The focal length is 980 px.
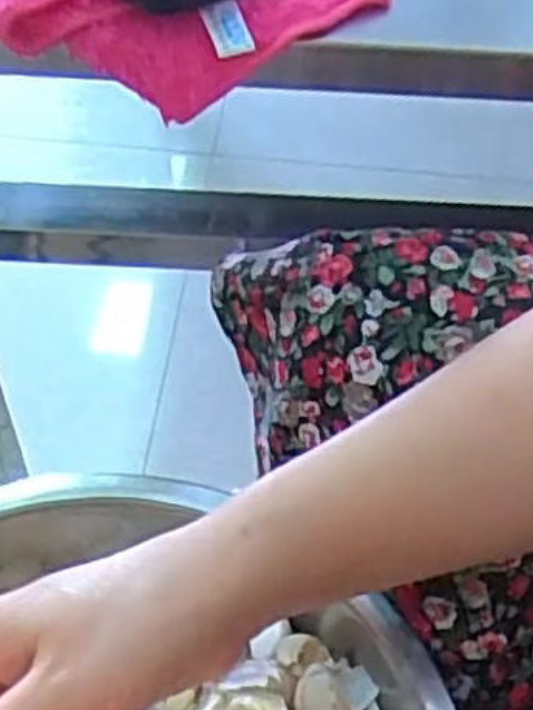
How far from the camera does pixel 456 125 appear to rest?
46.3 centimetres

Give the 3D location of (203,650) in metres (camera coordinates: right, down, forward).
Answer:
(-0.020, 0.095, 0.310)

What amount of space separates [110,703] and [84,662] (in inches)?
0.62

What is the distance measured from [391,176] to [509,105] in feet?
0.312

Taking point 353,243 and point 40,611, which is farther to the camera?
point 353,243

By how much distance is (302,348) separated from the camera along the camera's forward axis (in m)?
0.428

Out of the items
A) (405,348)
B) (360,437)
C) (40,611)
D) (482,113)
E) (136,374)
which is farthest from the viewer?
(136,374)

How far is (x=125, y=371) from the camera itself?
3.282ft

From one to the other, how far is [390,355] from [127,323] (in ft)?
2.072

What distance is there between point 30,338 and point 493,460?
29.37 inches

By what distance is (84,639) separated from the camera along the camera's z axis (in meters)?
0.292

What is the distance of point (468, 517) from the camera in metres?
0.335

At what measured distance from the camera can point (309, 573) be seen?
326mm

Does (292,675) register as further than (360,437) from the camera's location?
Yes

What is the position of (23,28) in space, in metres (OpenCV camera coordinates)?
(-0.095, -0.127, 0.404)

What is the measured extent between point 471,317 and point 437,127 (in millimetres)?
114

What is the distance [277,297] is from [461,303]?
87 millimetres

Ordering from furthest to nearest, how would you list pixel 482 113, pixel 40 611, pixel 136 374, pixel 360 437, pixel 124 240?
1. pixel 136 374
2. pixel 124 240
3. pixel 482 113
4. pixel 360 437
5. pixel 40 611

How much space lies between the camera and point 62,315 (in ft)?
3.316

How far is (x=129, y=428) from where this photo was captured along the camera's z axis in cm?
97.8

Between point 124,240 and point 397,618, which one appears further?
point 124,240

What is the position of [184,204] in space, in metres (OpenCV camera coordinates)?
(-0.045, -0.082, 0.554)

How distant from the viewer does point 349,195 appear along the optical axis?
1.818ft
